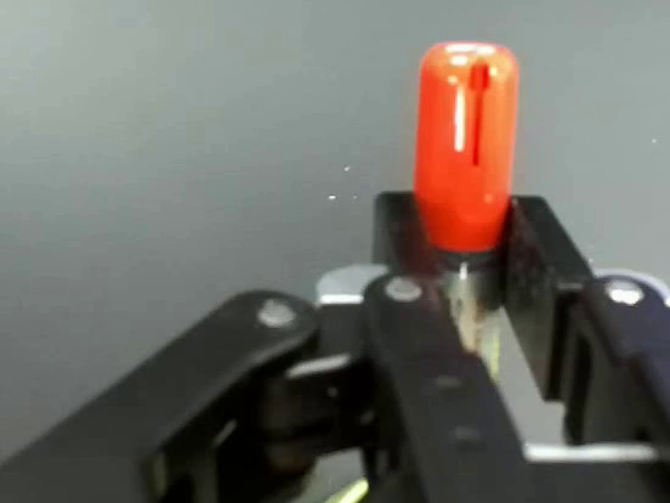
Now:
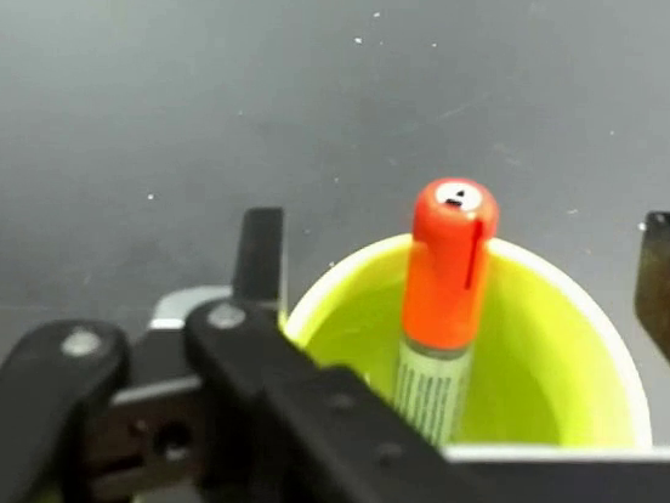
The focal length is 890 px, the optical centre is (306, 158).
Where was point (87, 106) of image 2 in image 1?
[71, 300]
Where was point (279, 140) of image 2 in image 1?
hidden
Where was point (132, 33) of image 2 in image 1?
[107, 218]
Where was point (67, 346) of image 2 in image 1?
on the gripper
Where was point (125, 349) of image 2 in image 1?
on the gripper
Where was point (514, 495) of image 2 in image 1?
on the gripper
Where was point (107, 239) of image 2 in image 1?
hidden
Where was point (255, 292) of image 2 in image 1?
on the gripper
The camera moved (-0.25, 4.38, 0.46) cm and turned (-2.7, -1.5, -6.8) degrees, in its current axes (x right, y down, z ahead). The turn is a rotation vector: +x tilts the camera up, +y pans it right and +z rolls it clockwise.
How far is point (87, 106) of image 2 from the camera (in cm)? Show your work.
Match in image 1: (71, 300)
Lens distortion: small
Without the rotation = (71, 300) rotated by (2.7, 1.5, 6.8) degrees = (84, 230)
Shift in y = 230 - 106 = 124 px
Pixels from centre = 230 - 158 = 72 px
Depth = (focal length * move down - pixels from centre * move ahead) / shift = (890 * 4.38 - 72 * 0.46) / 124 = (3898.2 - 33.12) / 124 = 3865.08 / 124 = 31.2 cm
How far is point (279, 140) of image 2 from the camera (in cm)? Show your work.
Match in image 1: hidden, so can't triangulate
Depth by eye ≈ 31.3 cm
